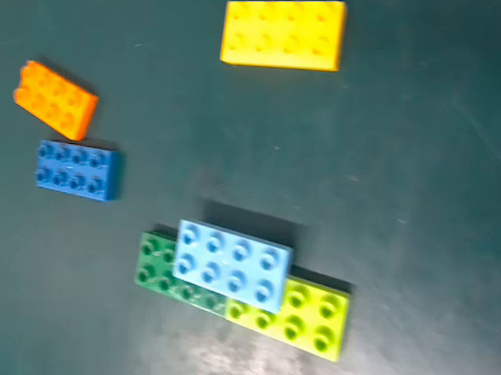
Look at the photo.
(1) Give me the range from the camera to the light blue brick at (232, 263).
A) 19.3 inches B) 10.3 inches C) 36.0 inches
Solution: B
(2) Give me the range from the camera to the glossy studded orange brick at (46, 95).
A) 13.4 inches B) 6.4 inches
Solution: A
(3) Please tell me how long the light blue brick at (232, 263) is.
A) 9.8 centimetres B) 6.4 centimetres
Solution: B
